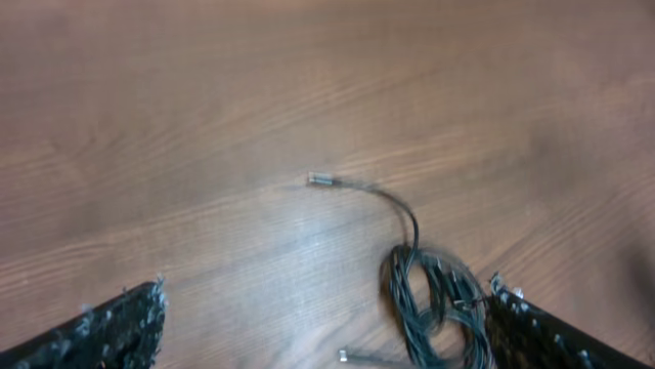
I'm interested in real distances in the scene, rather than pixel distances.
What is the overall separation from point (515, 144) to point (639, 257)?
0.214m

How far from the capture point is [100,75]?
1.360ft

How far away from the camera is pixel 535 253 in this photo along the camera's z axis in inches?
16.15

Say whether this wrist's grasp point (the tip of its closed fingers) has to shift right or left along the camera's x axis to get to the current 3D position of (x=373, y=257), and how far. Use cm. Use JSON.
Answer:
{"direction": "right", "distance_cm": 5.0}

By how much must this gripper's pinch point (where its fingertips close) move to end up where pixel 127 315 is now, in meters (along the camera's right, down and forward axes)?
(-0.047, -0.003, -0.017)

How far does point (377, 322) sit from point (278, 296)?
0.341 feet

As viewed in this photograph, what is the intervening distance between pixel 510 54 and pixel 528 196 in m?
0.285

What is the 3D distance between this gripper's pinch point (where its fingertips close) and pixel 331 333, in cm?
25.8

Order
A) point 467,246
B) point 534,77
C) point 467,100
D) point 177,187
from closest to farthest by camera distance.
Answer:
point 177,187 → point 467,246 → point 467,100 → point 534,77

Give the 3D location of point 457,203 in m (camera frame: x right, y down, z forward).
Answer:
(0.165, 0.023, 0.423)

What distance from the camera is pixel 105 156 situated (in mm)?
367

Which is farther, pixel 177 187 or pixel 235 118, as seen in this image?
pixel 235 118

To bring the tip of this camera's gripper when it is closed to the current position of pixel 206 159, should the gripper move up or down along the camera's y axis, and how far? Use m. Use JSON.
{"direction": "up", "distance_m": 0.064}

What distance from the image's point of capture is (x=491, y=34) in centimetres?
60.1

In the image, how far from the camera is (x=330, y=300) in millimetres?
341

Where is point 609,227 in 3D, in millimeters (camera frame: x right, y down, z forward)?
(385, 57, 451)

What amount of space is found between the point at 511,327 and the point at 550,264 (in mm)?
402

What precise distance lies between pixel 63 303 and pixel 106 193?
11.2 centimetres

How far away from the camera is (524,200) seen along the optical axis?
44.4cm

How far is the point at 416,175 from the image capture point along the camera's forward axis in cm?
43.0

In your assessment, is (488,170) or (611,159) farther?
(611,159)

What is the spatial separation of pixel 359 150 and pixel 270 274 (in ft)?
0.630

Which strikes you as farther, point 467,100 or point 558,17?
point 558,17

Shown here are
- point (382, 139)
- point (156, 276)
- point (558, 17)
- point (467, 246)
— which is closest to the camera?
point (156, 276)

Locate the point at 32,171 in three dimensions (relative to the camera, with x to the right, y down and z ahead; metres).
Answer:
(-0.311, -0.014, 0.346)

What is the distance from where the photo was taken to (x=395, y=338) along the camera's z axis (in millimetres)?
337

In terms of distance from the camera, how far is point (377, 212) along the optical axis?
396 millimetres
